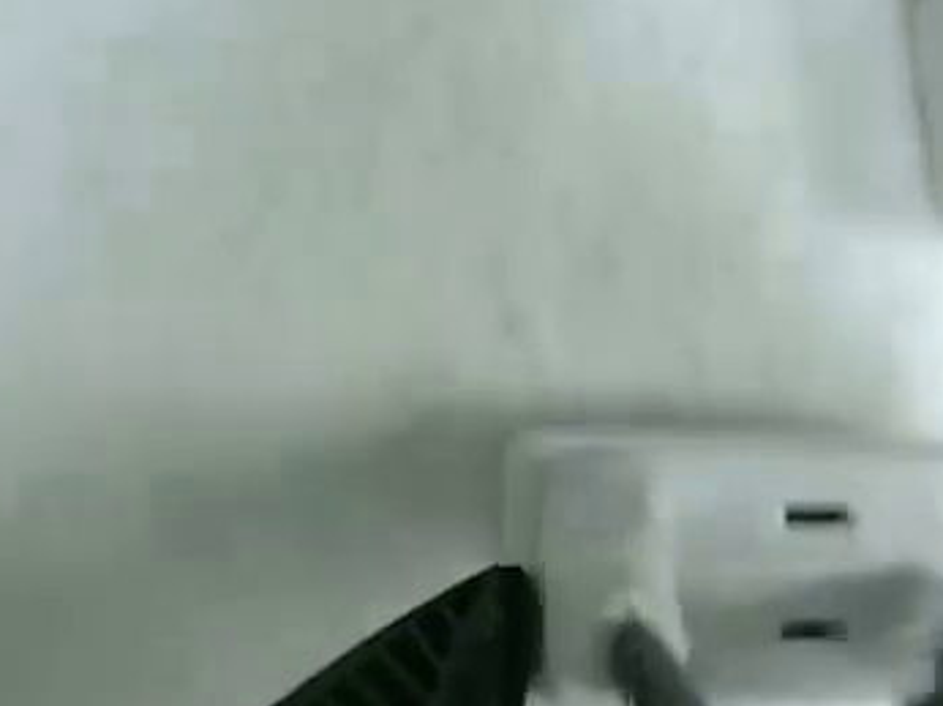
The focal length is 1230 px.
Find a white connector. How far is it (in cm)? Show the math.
Location: (808, 568)
Endpoints: (742, 695), (752, 439)
Size in the image = sqrt((752 - 742)^2 + (695 - 439)^2) = 256 px
True size ≈ 2.8 cm
Depth = focal length * true size / size in the image = 1230 * 2.8 / 256 = 13.5 cm
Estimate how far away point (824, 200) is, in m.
0.15
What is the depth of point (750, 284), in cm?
14.9
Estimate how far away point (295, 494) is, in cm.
14.5
